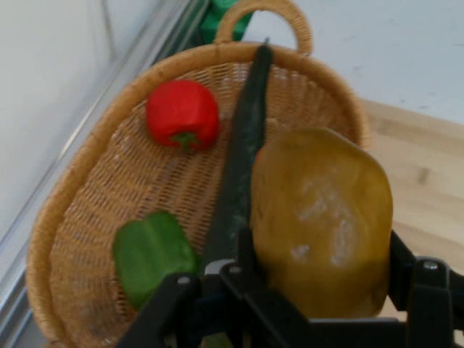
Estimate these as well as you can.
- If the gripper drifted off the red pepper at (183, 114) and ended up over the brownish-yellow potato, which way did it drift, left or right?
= right
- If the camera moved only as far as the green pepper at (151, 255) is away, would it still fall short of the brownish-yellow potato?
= no
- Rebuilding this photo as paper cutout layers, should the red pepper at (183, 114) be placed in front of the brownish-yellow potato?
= no
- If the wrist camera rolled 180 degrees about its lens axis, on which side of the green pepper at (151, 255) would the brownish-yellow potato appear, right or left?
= left
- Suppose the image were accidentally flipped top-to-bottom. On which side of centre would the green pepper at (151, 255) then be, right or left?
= left
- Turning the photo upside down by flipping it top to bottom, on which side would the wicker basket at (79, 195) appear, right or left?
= left
